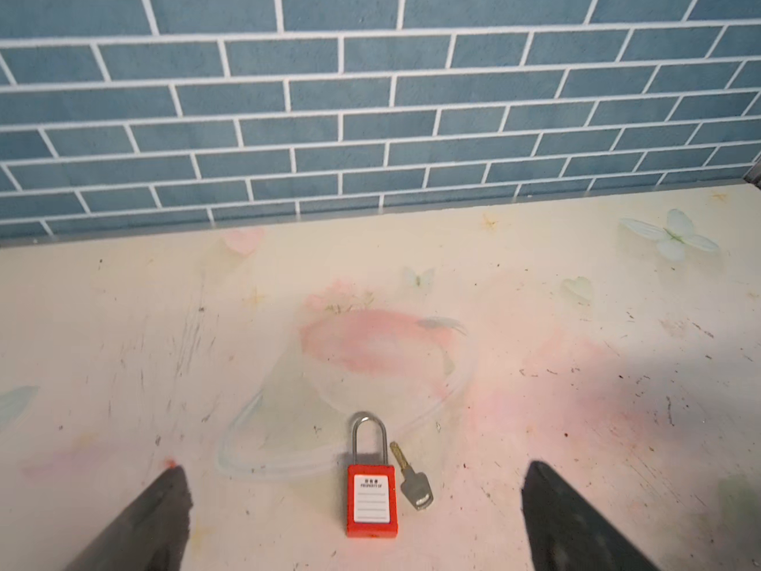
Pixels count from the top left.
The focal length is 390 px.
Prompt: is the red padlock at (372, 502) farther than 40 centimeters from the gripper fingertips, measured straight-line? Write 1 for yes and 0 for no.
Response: 0

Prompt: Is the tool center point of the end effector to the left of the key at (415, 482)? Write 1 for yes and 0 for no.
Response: 1

